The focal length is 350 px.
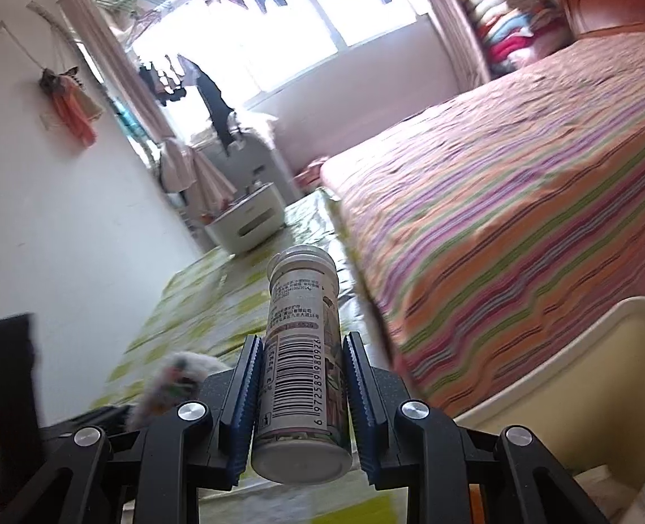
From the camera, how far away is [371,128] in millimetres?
2611

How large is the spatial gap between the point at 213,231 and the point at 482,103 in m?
0.924

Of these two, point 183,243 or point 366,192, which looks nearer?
point 366,192

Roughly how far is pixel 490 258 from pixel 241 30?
2.745 m

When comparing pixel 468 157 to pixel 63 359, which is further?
pixel 63 359

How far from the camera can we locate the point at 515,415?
0.567 feet

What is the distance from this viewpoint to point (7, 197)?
2.194ft

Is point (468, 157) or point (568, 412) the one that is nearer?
point (568, 412)

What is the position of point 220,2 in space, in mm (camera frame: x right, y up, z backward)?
(-700, 1870, -1908)

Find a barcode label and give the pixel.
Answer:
(302, 372)

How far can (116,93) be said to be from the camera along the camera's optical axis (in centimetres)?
149.0

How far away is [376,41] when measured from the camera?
235.8cm

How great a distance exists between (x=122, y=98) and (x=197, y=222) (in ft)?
2.828

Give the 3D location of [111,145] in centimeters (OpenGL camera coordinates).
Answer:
(-98.5, 55.5, -135.6)

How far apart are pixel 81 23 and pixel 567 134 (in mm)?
2276

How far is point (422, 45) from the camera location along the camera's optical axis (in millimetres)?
2366

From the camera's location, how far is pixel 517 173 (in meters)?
0.412

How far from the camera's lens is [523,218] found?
0.341 m
